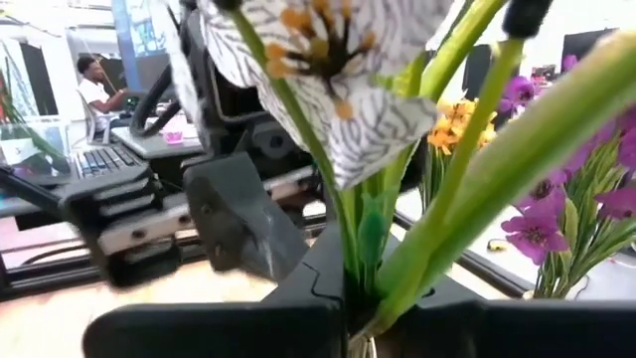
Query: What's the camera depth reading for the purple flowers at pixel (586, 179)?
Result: approximately 20.8 cm
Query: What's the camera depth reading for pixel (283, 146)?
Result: approximately 17.7 cm
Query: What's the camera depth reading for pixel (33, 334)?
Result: approximately 43.4 cm
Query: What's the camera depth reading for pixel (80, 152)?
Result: approximately 107.4 cm
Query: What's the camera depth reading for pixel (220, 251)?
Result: approximately 15.8 cm
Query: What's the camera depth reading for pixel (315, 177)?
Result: approximately 18.5 cm
